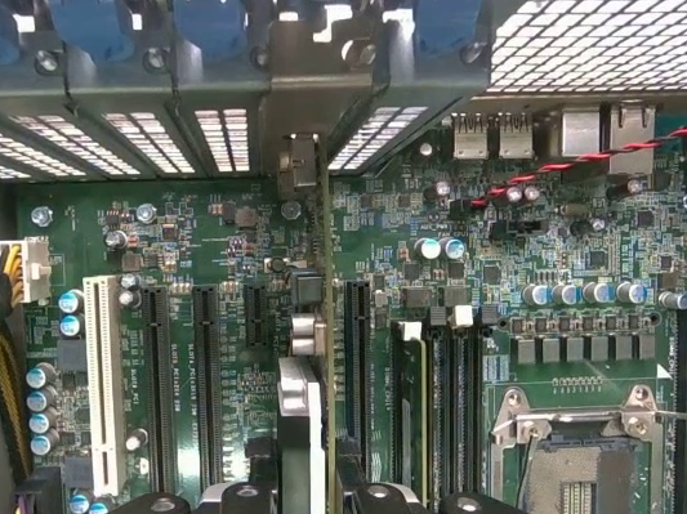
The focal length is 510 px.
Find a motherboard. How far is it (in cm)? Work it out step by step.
Location: (504, 329)
Edge pixels: (24, 316), (675, 357)
Span in pixels = √((675 − 24)² + (357 − 316)²) = 652 px
Actual span ≈ 27.6 cm
Distance = focal length × actual span ÷ span in pixels = 510 × 27.6 ÷ 652 = 21.6 cm
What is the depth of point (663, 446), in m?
0.218
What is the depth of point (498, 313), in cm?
21.2
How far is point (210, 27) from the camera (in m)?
0.088
